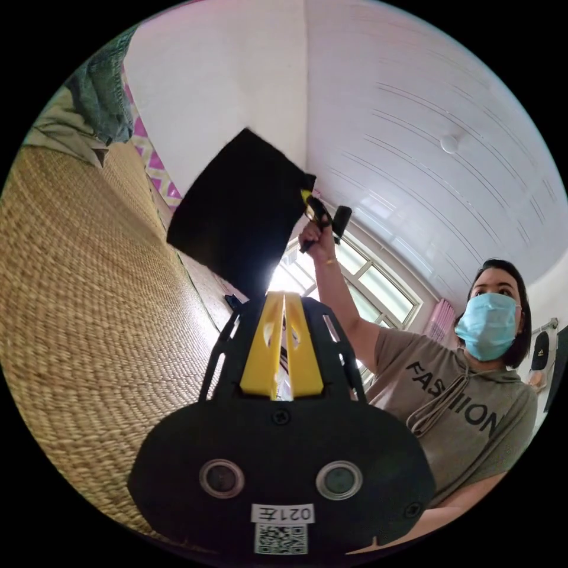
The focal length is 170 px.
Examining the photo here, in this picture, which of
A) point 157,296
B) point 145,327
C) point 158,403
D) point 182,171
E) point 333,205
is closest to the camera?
point 158,403

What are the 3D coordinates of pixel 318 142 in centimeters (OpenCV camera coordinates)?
(46.5, -212.4, 186.1)

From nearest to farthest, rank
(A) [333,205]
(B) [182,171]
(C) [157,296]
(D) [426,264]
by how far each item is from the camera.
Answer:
1. (C) [157,296]
2. (B) [182,171]
3. (D) [426,264]
4. (A) [333,205]

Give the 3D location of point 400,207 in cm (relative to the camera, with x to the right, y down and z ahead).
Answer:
(148.4, -104.7, 170.7)

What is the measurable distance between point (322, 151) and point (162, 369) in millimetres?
2854

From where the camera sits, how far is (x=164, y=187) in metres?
1.28

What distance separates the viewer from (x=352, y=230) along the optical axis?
8.393 feet

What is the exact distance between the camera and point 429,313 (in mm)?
2032

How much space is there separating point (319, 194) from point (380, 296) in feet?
6.72

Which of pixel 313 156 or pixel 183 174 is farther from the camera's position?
pixel 313 156

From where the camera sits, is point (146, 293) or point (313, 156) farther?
point (313, 156)

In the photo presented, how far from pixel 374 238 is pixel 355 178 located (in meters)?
0.98

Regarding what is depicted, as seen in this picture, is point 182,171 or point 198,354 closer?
point 198,354

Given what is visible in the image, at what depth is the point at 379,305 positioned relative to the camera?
220.1 centimetres

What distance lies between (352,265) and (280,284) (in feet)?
3.89

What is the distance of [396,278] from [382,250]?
0.50 meters

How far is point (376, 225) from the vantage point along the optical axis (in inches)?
89.13

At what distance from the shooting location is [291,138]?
1.77 metres

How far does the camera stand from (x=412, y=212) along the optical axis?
162.5cm

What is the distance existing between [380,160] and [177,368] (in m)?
2.42

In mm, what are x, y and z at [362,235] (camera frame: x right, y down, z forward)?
(1271, -871, 2519)

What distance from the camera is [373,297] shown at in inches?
88.21

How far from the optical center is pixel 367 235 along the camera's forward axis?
8.198 feet
